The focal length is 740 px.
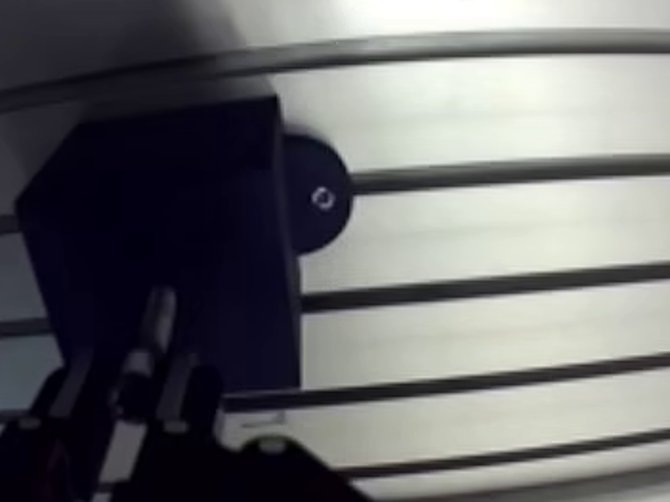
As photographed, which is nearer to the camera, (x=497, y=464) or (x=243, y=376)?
(x=243, y=376)

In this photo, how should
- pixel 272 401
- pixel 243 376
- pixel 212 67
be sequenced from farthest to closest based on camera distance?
pixel 272 401 > pixel 212 67 > pixel 243 376

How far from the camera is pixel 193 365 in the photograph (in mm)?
166

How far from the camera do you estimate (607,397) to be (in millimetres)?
328

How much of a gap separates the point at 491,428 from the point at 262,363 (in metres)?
0.15

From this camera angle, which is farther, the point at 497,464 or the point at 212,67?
the point at 497,464

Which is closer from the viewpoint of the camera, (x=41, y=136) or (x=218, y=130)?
(x=218, y=130)

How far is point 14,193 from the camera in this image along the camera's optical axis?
0.26m

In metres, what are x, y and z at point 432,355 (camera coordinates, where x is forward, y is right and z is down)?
(0.310, 0.042, 0.045)

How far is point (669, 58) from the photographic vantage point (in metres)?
0.25

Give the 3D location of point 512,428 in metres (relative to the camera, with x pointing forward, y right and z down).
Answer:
(0.333, 0.085, 0.083)

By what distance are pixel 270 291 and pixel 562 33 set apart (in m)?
0.14

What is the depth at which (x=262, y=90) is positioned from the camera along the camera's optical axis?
251 millimetres

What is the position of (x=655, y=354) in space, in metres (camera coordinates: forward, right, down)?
(0.317, 0.151, 0.046)

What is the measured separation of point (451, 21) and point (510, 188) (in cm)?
6.9

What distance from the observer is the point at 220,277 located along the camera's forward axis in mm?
207

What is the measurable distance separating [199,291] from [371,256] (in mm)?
94

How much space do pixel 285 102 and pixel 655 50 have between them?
0.464ft

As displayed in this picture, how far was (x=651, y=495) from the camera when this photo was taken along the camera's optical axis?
0.35 metres

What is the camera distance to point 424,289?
30.0 centimetres

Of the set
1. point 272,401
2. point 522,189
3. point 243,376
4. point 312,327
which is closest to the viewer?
point 243,376

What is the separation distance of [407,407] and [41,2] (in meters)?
0.23

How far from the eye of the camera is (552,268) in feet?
0.96
